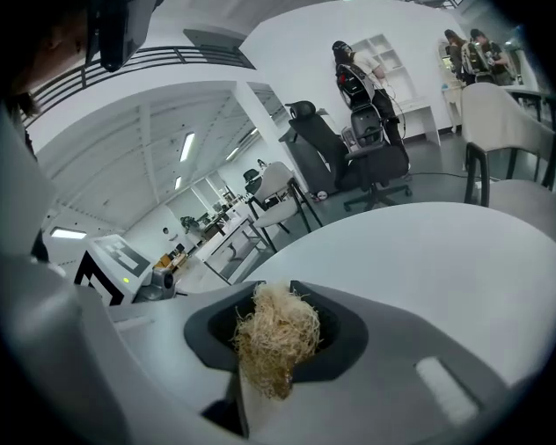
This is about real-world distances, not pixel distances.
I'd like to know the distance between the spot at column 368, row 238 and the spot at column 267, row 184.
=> About 1.2 m, straight-line.
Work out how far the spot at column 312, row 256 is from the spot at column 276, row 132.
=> I'd say 2.3 m.
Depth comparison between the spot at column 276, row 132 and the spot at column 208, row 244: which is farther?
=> The spot at column 276, row 132, I'd say.
